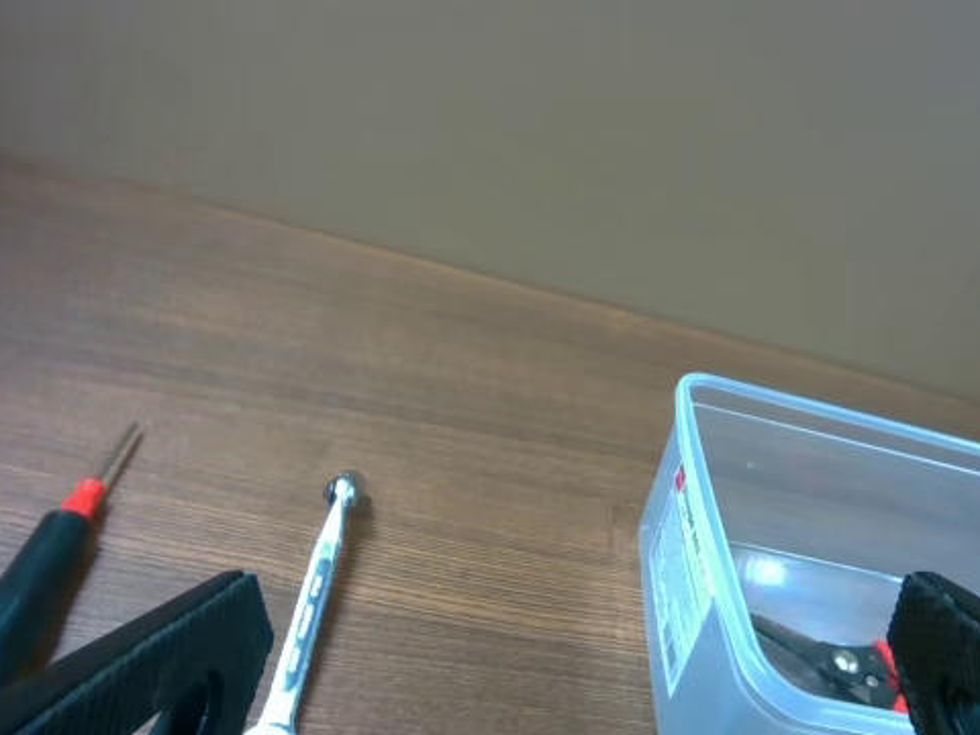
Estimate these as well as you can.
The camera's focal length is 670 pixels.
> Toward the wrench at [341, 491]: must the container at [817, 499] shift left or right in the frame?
left
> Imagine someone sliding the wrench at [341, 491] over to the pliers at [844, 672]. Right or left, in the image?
right
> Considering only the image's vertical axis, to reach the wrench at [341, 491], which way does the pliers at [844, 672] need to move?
up
